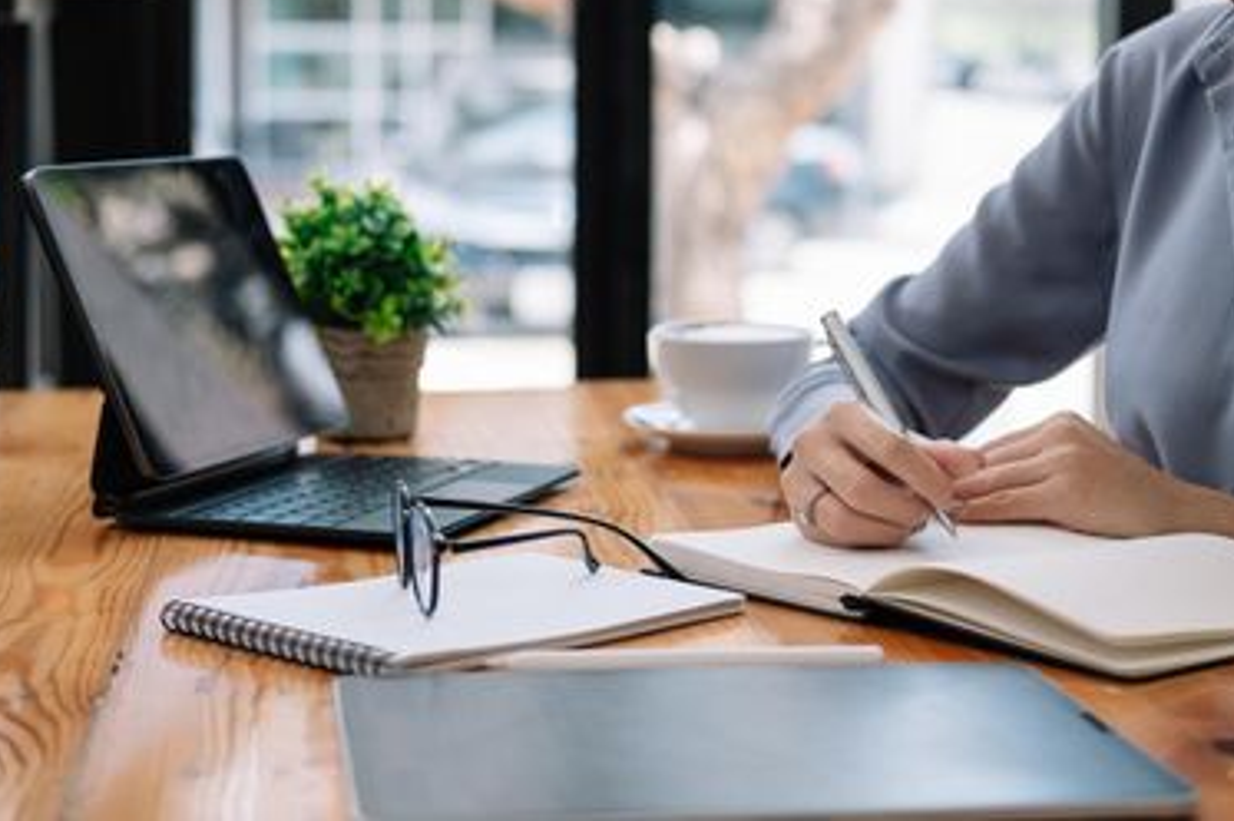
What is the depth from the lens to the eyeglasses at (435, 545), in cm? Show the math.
Edges: (398, 584), (654, 548)
Actual span across the line of sight ≈ 12.2 cm
Apparent span = √((654 − 398)² + (584 − 548)²) = 259 px
Focal length ≈ 2160 px
Distance = focal length × actual span / apparent span = 2160 × 12.2 / 259 = 101.7 cm
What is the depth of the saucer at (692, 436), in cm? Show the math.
Edges: (625, 411), (764, 453)
Actual span across the line of sight ≈ 10.2 cm
Apparent span = √((764 − 625)² + (453 − 411)²) = 145 px
Distance = focal length × actual span / apparent span = 2160 × 10.2 / 145 = 151.9 cm
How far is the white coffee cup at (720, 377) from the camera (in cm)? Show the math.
Edges: (649, 354), (811, 354)
Actual span across the line of sight ≈ 11.6 cm
Apparent span = 811 − 649 = 162 px
Distance = focal length × actual span / apparent span = 2160 × 11.6 / 162 = 154.7 cm
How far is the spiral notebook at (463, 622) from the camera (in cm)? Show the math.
Edges: (163, 626), (742, 600)
Actual span across the line of sight ≈ 26.6 cm
Apparent span = √((742 − 163)² + (626 − 600)²) = 580 px
Distance = focal length × actual span / apparent span = 2160 × 26.6 / 580 = 99.1 cm
